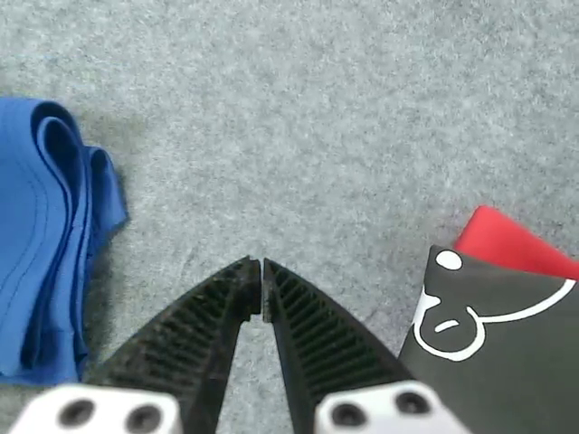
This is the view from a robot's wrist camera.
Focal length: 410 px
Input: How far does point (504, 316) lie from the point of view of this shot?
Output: around 17.9 cm
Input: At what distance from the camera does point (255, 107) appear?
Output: around 23.2 cm
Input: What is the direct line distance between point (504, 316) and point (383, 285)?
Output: around 6.3 cm
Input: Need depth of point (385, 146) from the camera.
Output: around 23.2 cm
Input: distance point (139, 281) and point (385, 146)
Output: around 15.5 cm
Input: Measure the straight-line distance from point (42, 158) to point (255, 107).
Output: around 11.1 cm
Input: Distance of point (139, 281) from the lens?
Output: around 22.4 cm
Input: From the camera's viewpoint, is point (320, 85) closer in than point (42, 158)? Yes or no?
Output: no
